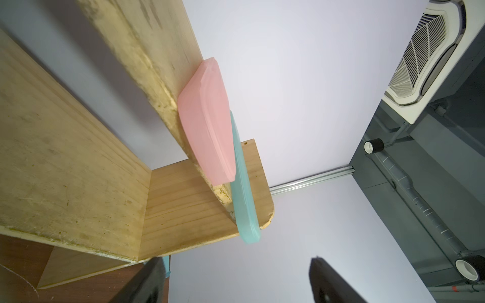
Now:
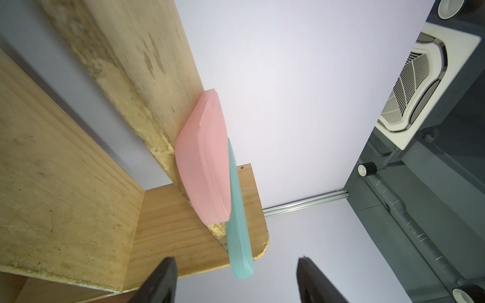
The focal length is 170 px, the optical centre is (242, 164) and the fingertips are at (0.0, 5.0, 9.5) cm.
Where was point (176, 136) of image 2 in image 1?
[178, 93]
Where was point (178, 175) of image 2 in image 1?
[183, 133]
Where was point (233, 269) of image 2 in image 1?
[241, 235]
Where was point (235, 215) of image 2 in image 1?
[240, 183]
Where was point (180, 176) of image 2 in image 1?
[185, 134]
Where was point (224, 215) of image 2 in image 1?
[230, 174]
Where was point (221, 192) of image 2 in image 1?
[225, 149]
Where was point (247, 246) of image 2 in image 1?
[253, 213]
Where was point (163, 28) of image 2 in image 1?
out of view
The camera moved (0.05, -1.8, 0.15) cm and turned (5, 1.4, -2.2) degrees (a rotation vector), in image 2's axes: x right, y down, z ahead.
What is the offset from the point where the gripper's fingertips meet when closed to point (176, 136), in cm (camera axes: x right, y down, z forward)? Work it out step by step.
Match in image 1: (178, 93)
Lens distortion: small, but non-square pixels can throw off triangulation
Depth ~ 11.5 cm
Right of the camera = (x - centre x) * depth / focal length = (176 - 242) * 11.5 / 170 = -4.5 cm
Down from the camera = (y - centre y) * depth / focal length = (136 - 164) * 11.5 / 170 = -1.9 cm
From the fingertips = (right, down, depth) - fingertips = (-4.5, -1.9, 11.5) - (0.0, 5.0, 9.5) = (-4.5, -6.9, 2.0) cm
Is that point where the fingertips would close? no
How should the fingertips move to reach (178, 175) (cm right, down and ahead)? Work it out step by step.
Match in image 1: (183, 133)
Lens distortion: small, but non-square pixels can throw off triangulation
Depth ~ 12.0 cm
Right of the camera = (x - centre x) * depth / focal length = (178 - 242) * 12.0 / 170 = -4.5 cm
Down from the camera = (y - centre y) * depth / focal length = (175 - 164) * 12.0 / 170 = 0.8 cm
From the fingertips = (right, down, depth) - fingertips = (-4.5, 0.8, 12.0) - (0.0, 5.0, 9.5) = (-4.5, -4.2, 2.5) cm
Is that point where the fingertips would close? no
